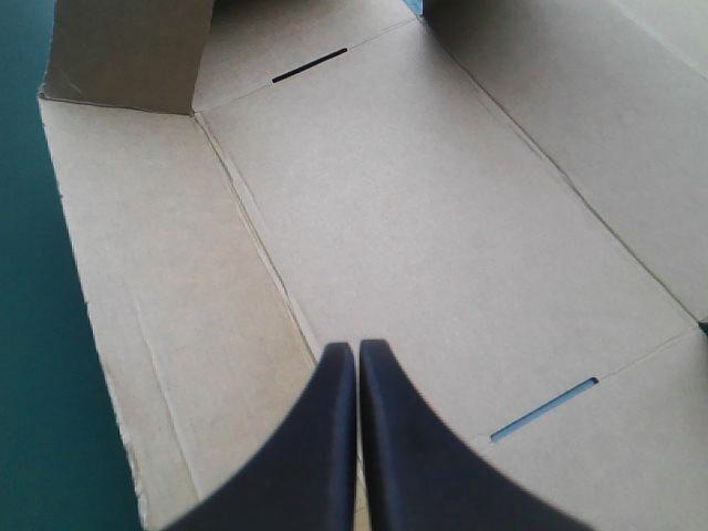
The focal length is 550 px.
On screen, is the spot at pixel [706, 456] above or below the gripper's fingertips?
Below

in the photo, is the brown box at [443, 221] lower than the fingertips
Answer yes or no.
No

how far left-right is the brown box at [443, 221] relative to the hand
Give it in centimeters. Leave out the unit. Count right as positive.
5.6

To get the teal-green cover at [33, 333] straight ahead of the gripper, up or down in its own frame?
down

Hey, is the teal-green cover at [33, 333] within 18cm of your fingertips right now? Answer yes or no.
No

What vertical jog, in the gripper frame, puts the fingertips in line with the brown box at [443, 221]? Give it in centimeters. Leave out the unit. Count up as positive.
-3.5

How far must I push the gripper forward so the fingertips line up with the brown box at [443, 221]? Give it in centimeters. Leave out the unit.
20.8

